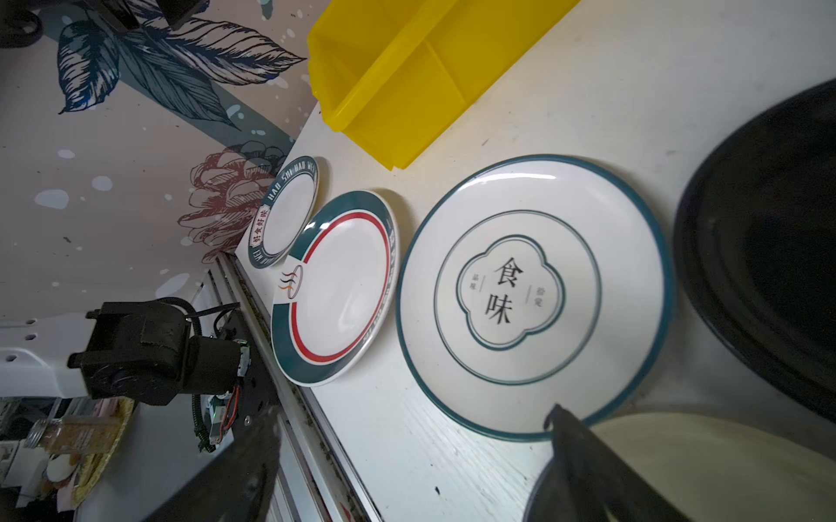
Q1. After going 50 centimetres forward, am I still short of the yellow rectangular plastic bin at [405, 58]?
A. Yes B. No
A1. B

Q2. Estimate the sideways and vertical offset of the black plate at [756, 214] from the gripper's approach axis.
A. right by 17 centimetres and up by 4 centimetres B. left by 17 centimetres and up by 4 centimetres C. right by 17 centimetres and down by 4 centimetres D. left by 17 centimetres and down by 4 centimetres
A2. A

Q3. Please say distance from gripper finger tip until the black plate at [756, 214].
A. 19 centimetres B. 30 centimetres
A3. A

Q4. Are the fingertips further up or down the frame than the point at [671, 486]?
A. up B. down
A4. A

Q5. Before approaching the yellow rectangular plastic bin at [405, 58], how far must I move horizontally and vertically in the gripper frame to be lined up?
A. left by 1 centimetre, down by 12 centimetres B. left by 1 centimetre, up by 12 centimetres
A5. B

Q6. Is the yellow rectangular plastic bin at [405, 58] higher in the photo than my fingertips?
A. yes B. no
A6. A

